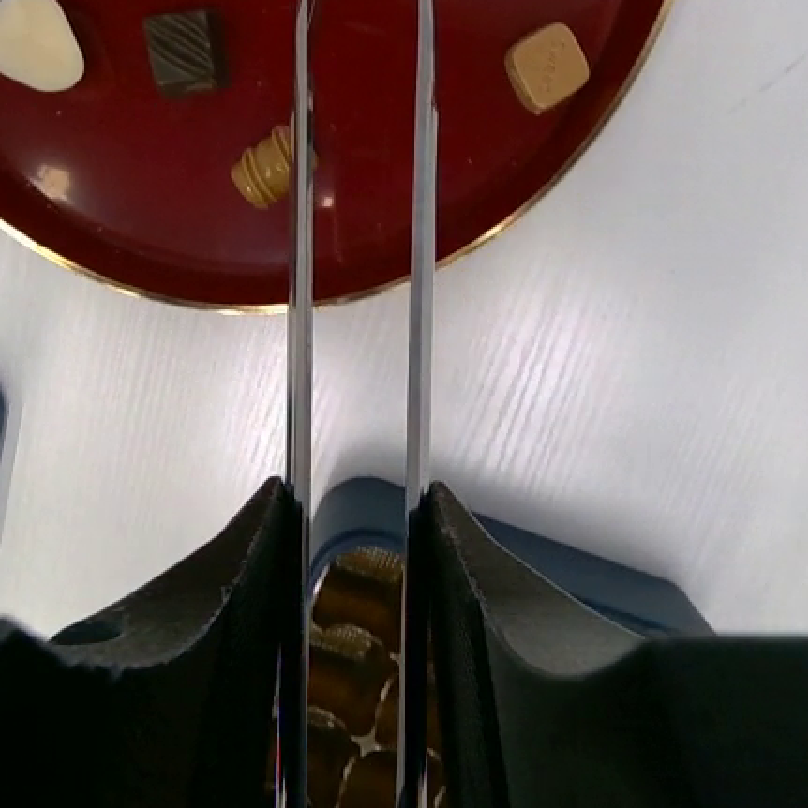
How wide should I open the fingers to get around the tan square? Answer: Approx. 2.7 centimetres
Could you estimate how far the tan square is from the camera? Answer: Approx. 26.3 centimetres
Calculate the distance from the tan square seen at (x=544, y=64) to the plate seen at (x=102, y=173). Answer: Approx. 17.0 centimetres
